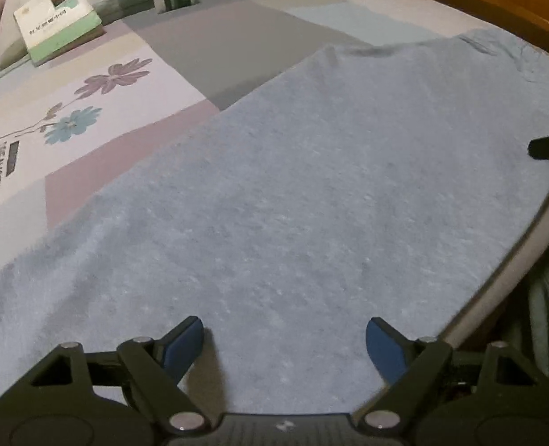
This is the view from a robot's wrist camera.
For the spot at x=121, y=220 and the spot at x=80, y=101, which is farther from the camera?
spot at x=80, y=101
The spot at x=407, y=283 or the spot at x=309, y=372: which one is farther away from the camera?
spot at x=407, y=283
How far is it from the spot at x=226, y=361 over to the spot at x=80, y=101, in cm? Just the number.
36.9
